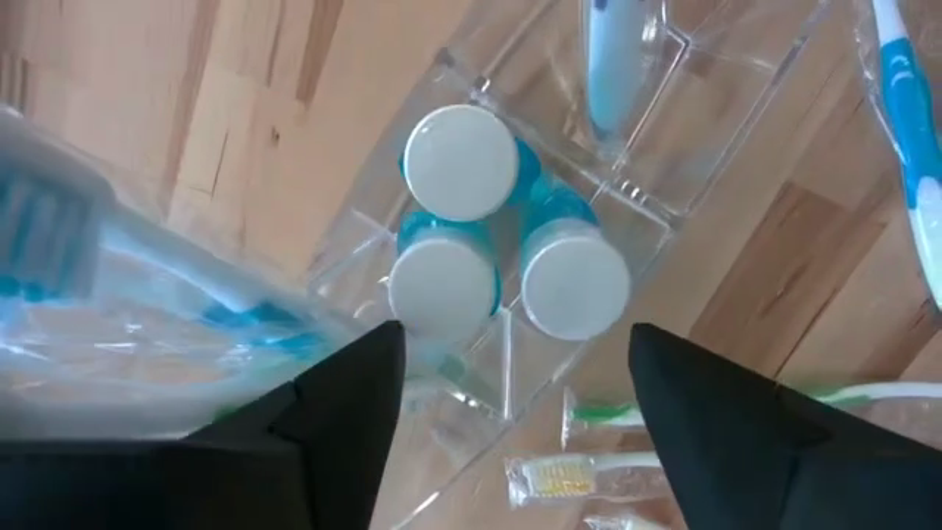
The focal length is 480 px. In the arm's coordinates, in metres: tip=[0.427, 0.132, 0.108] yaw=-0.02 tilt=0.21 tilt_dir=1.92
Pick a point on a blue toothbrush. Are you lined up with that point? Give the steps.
Blue toothbrush: pixel (907, 94)
Where the gripper would land: (516, 281)
Error right in the picture: about 0.132 m
Error up in the picture: about 0.070 m
Picture right, in the arm's axes = (cos(yaw), sin(yaw)) = (cos(-0.02), sin(-0.02)) = (1.000, -0.020)
Picture up, in the arm's axes = (-sin(yaw), cos(yaw)) = (0.020, 1.000)
Move = error right * picture right + error up * picture up = 0.132 * (1.000, -0.020) + 0.070 * (0.020, 1.000) = (0.133, 0.067) m
Target = tip + move = (0.427, 0.132) + (0.133, 0.067) = (0.560, 0.199) m
Distance to move = sqrt(0.133^2 + 0.067^2) = 0.149 m
Lined up (within 0.02 m)? 0.149 >= 0.02, so no
